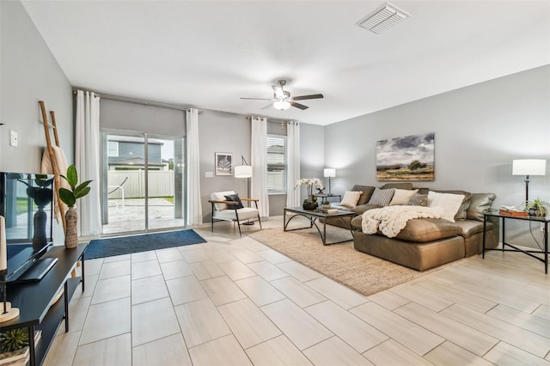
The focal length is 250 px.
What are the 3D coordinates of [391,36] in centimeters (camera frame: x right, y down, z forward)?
(128, -162, 277)

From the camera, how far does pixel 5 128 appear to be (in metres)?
1.91

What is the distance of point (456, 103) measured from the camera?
445 centimetres

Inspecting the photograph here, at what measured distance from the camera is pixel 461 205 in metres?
3.98

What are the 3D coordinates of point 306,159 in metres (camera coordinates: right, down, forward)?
(0.90, -0.68, 7.18)

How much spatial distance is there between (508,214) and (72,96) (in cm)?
684

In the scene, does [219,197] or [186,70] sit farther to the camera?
[219,197]

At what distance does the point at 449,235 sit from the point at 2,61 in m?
4.73

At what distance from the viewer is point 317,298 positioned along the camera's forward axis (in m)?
2.32

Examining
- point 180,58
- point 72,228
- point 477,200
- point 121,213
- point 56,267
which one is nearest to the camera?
point 56,267

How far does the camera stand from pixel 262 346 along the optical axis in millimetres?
1666

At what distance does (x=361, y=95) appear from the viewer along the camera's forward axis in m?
4.75

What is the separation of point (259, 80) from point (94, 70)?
2.40 m

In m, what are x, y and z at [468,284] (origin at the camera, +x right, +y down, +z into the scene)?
(1.98, 1.04, 2.57)

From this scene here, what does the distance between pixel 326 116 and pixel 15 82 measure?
5.57 metres

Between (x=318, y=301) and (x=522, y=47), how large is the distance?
12.5ft

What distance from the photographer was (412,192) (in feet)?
15.9

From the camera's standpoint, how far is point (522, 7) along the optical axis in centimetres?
230

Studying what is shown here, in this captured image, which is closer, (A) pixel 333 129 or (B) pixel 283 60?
(B) pixel 283 60

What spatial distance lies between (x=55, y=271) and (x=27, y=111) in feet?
5.14

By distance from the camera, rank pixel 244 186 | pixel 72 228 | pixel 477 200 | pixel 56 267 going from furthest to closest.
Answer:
pixel 244 186
pixel 477 200
pixel 72 228
pixel 56 267

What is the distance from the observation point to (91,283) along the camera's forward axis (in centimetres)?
267

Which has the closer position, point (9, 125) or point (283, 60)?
point (9, 125)
